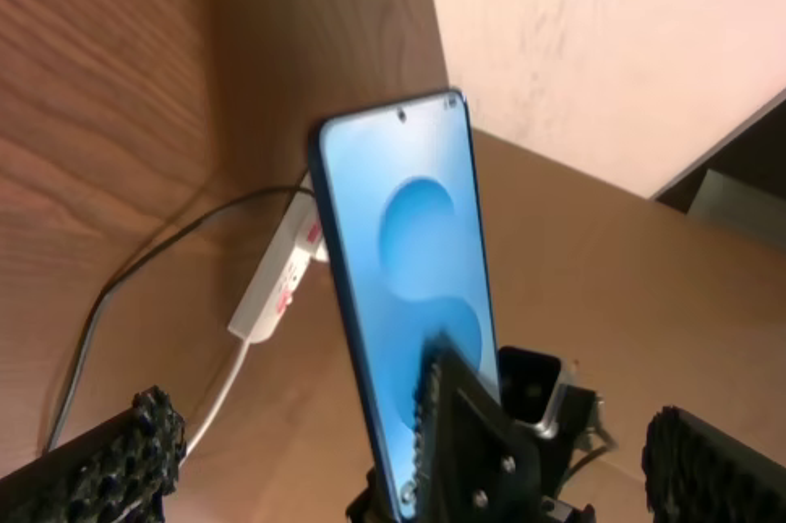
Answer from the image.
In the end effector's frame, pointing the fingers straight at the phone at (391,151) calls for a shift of 0.3 in to the left and 0.9 in up.
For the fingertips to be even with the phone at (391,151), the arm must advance 4.1 in.
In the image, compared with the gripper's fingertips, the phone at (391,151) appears higher.
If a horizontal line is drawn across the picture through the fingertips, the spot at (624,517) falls below it.
